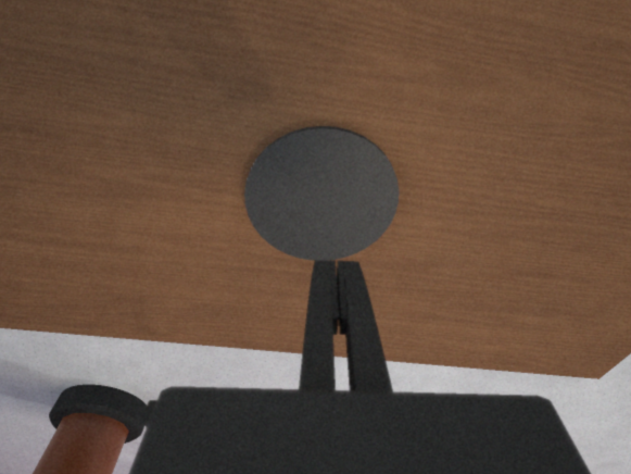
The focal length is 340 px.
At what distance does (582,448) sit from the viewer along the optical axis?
17.19 inches

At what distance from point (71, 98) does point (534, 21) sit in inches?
8.60

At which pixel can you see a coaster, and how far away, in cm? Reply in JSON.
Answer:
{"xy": [322, 194], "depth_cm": 19.9}

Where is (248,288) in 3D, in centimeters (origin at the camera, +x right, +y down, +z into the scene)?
(-5.0, 3.8, 25.2)

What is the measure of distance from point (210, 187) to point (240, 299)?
0.318ft

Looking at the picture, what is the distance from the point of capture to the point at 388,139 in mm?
183

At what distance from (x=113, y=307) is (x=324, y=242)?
17.5cm

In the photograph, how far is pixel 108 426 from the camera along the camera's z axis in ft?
1.077

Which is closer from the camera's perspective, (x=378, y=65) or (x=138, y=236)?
(x=378, y=65)

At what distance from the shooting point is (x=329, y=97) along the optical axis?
0.169 meters

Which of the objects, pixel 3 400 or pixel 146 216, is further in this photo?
pixel 3 400

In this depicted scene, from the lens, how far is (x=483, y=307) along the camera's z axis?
26.7cm

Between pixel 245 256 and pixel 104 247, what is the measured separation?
0.307 ft

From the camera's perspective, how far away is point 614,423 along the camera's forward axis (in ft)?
1.293

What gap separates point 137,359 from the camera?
1.020ft

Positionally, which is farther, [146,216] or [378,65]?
[146,216]

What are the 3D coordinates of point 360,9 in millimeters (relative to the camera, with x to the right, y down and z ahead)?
(19, -97, 147)

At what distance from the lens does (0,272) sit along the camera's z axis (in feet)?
0.789
